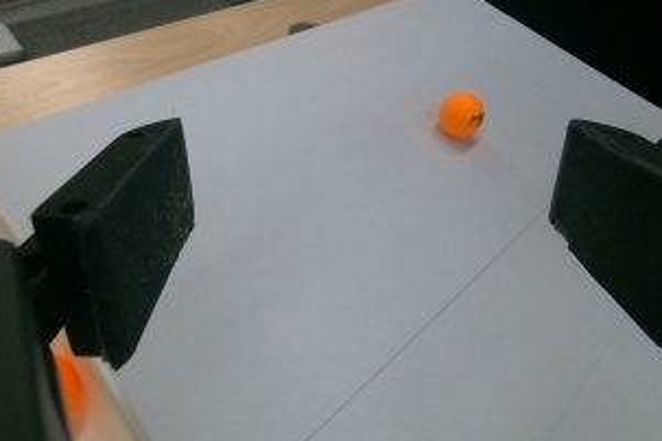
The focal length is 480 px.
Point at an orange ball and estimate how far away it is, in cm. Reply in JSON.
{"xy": [464, 114], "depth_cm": 40.9}
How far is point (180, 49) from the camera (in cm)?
47.8
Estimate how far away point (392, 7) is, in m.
0.580
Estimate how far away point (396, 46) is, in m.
0.523
